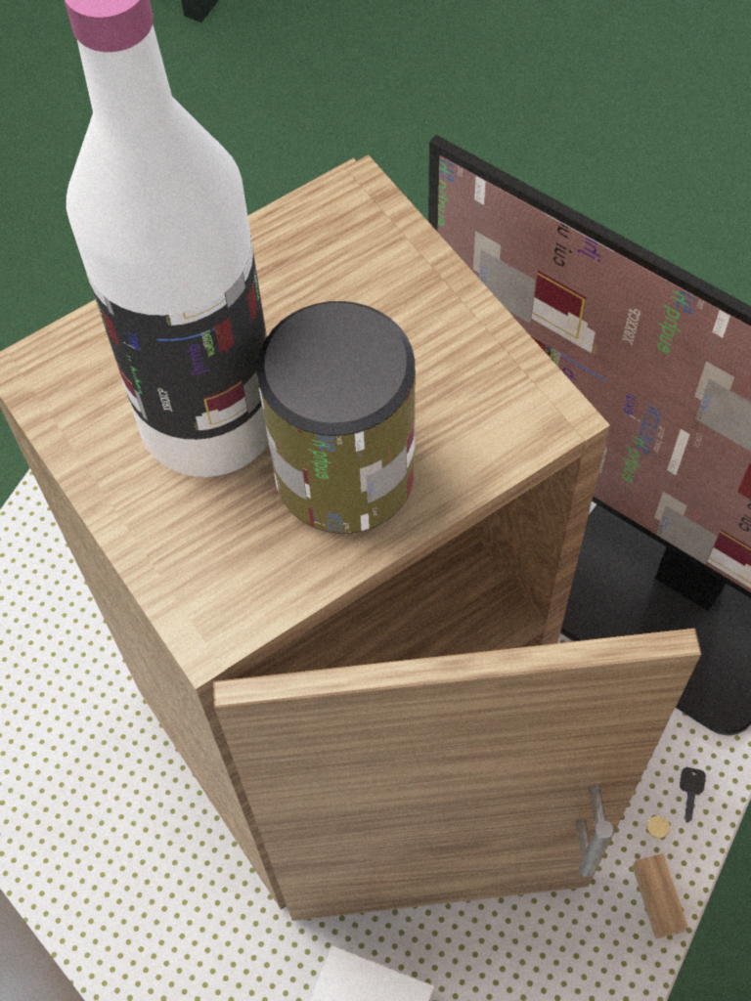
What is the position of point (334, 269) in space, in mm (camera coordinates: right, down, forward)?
(-23, -133, 830)

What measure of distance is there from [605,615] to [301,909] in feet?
1.217

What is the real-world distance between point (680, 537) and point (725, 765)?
20.4cm

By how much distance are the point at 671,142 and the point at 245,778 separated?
178.6cm

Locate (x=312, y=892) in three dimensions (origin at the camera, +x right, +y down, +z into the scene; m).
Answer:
(-0.048, 0.296, 1.090)

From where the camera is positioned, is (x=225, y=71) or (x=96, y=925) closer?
(x=96, y=925)

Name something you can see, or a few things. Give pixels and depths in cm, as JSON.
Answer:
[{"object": "coin", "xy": [658, 827], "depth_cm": 120.0}, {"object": "key", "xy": [691, 788], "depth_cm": 121.3}]

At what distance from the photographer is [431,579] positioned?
39.99 inches

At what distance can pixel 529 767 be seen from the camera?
0.860 m

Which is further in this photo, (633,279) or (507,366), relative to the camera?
(633,279)

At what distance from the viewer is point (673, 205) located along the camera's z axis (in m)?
2.288

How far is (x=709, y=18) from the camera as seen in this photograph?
2471 millimetres

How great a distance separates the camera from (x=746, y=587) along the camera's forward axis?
118.1 cm

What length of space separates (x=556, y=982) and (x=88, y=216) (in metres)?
0.786

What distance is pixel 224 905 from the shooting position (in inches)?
46.49

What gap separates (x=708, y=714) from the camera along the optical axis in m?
1.236

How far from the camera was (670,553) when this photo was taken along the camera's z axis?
1.242 metres

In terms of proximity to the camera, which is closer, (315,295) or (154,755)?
(315,295)
